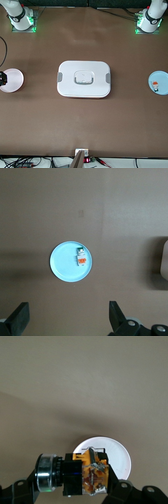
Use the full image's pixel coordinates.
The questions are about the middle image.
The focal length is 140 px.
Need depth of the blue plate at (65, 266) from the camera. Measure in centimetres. About 61.6 centimetres
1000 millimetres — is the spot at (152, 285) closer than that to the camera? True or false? True
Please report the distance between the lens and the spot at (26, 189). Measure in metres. About 0.558 metres
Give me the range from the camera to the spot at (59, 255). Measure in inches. About 23.9 inches
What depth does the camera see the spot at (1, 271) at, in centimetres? About 60.5 centimetres
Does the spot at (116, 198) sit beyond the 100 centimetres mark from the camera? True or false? False
